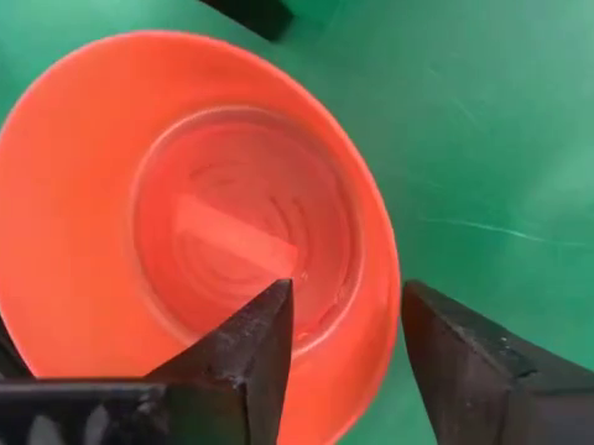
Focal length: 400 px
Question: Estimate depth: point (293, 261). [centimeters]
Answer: 13.8cm

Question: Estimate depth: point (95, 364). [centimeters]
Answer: 12.5cm

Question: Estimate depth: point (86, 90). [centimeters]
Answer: 10.4cm

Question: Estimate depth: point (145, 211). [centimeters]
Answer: 14.6cm

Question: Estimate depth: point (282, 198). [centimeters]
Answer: 13.4cm

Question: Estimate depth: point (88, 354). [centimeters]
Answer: 12.5cm

